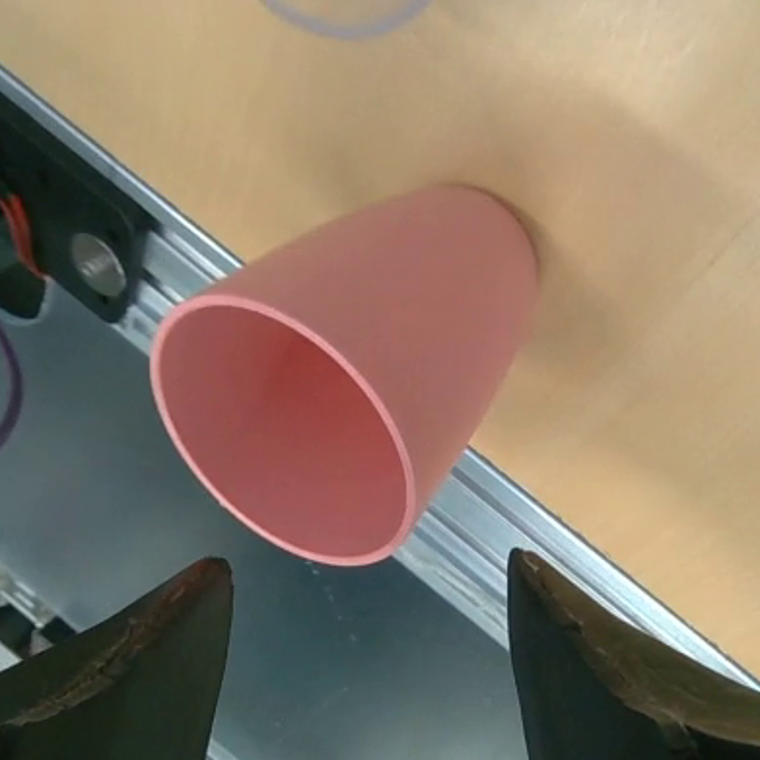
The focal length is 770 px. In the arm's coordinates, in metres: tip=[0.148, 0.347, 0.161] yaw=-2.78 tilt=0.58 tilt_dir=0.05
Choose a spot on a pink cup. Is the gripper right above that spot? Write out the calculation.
Pink cup: at (327, 380)
Going straight down, the gripper lands at: (449, 475)
Offset right in the picture ≈ -0.059 m
Offset up in the picture ≈ -0.015 m (measured in the arm's xy plane; from this camera angle, the point appears above the landing spot)
Picture right, in the arm's axes = (cos(yaw), sin(yaw)) = (cos(-2.78), sin(-2.78)) = (-0.935, -0.354)
Picture up, in the arm's axes = (-sin(yaw), cos(yaw)) = (0.354, -0.935)
Move = offset right · picture right + offset up · picture up = -0.059 · (-0.935, -0.354) + (-0.015) · (0.354, -0.935) = (0.050, 0.035) m
New position = tip + move = (0.148, 0.347) + (0.050, 0.035) = (0.198, 0.382) m
Distance to move = √(0.050² + 0.035²) = 0.061 m
Lined up (within 0.02 m)? 0.061 ≥ 0.02, so no
